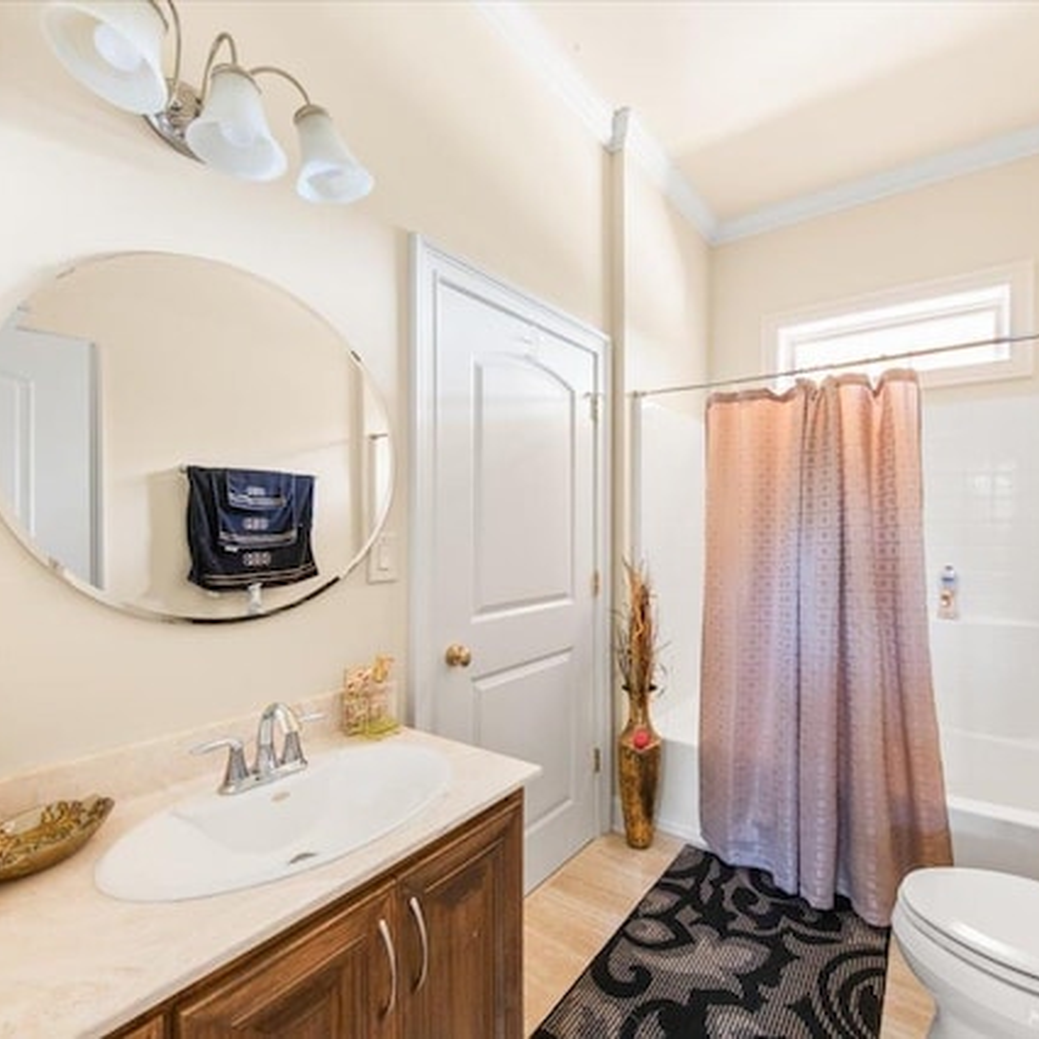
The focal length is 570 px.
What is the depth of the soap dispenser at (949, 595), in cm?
256.8
